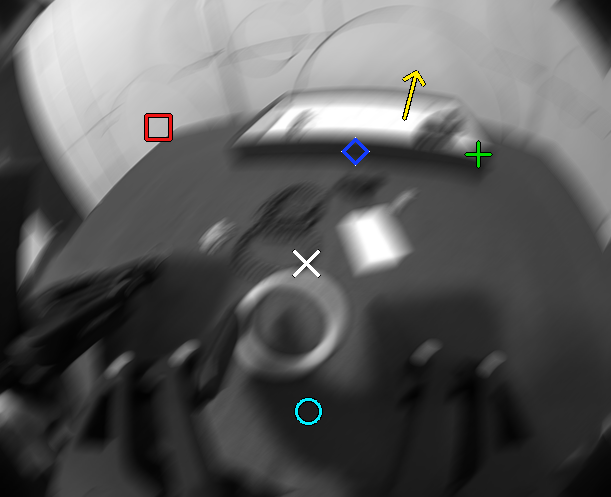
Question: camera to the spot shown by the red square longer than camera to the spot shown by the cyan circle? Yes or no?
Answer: yes

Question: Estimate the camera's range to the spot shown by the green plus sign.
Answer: 19.9 centimetres

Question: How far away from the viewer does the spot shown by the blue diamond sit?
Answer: 24.9 centimetres

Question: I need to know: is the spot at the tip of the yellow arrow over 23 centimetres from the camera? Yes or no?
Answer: yes

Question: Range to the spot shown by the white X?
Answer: 17.2 centimetres

